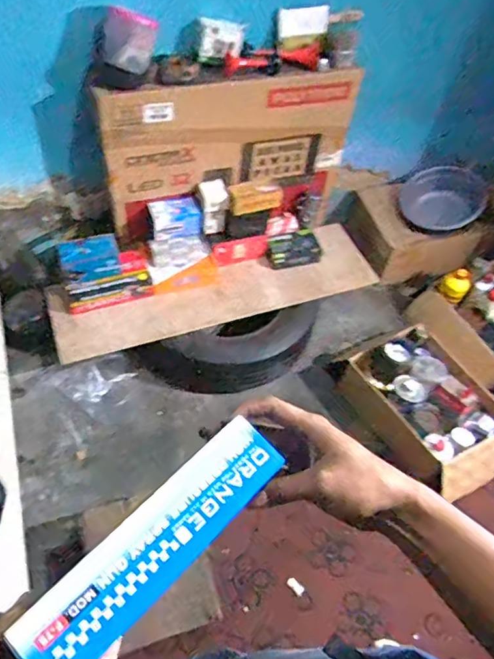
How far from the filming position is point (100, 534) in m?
1.282

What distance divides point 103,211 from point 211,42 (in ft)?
1.946

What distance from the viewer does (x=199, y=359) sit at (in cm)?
165.9

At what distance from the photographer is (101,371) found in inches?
64.33

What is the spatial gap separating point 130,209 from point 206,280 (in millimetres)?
317

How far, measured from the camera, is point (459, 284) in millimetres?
1798

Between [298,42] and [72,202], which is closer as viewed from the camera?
[298,42]

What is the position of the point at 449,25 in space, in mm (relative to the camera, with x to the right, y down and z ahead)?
(440, -662, 1153)

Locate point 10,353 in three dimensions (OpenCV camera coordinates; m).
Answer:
(-0.734, 0.075, 1.568)

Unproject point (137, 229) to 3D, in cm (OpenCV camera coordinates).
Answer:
(-33.9, -30.9, 158.5)

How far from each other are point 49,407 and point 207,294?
2.013ft

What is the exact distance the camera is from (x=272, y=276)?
5.728 feet

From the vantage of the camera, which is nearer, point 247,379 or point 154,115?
point 154,115

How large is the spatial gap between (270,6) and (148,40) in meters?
0.351

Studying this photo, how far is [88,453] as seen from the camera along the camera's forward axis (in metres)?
1.492

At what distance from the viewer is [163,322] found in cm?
161.9

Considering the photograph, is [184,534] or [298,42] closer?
[184,534]

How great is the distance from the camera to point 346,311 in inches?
73.77

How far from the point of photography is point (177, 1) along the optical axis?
1294 millimetres

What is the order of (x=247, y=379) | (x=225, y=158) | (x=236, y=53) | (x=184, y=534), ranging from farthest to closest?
(x=247, y=379) → (x=225, y=158) → (x=236, y=53) → (x=184, y=534)

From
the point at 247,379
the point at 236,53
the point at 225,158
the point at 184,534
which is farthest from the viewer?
the point at 247,379

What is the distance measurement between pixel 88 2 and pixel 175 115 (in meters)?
0.328

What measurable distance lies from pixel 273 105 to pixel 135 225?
0.532m
